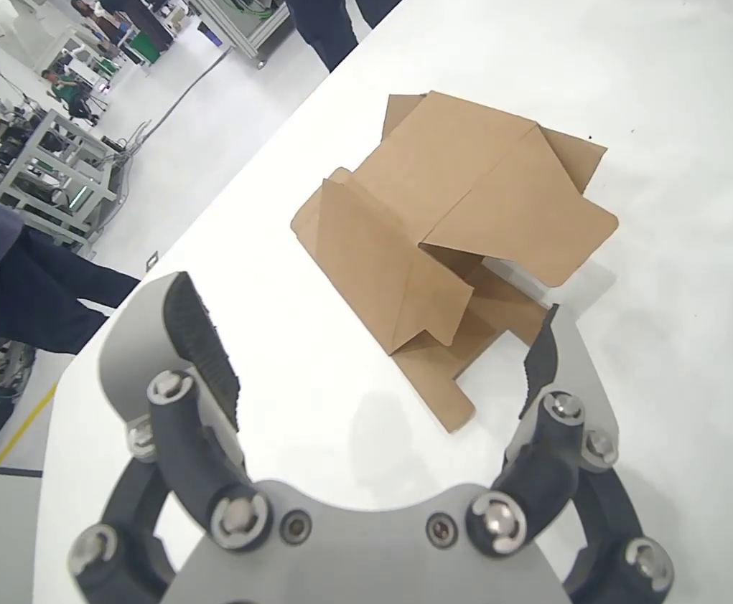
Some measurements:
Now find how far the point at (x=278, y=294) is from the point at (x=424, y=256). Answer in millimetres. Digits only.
177
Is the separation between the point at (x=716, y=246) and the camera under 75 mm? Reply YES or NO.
NO.
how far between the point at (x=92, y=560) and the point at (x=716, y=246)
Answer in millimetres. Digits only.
240
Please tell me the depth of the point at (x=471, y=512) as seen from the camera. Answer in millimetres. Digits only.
61
